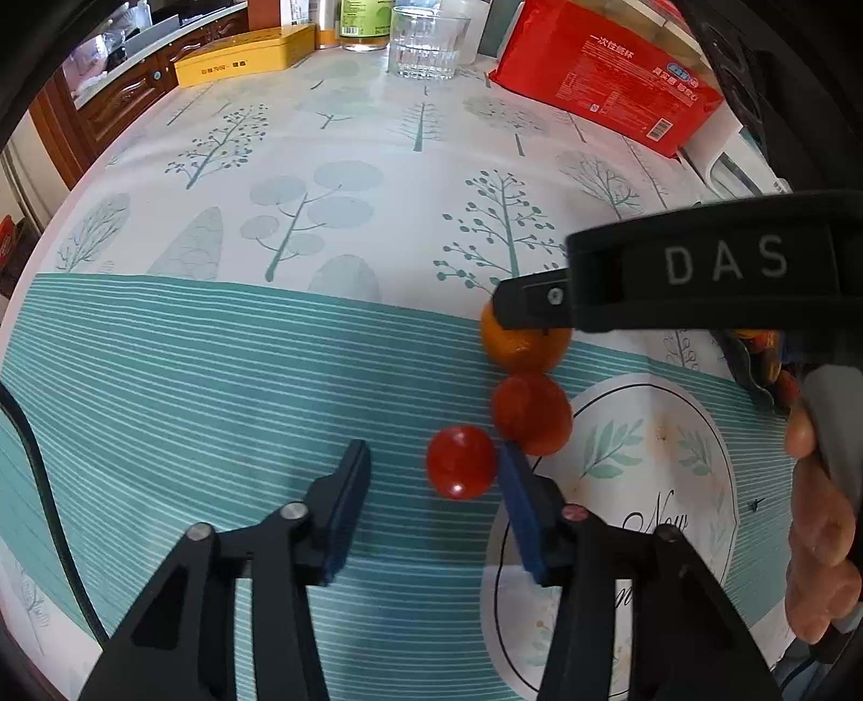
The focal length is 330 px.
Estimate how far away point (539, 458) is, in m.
0.140
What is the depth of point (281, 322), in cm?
14.3
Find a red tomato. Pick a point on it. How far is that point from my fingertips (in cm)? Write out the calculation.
Where the fingertips would meet: at (429, 451), depth ≈ 13.1 cm
Red tomato: at (459, 453), depth ≈ 11.2 cm
Ahead = object depth − fingertip depth = 11.2 − 13.1 = -1.9 cm
Right of the fingertips ≈ 1.1 cm
Down from the fingertips ≈ -0.4 cm
Total distance = √(ahead² + right² + down²) = √((-1.9)² + 1.1² + (-0.4)²) = 2.2 cm
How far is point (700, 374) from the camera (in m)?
0.177
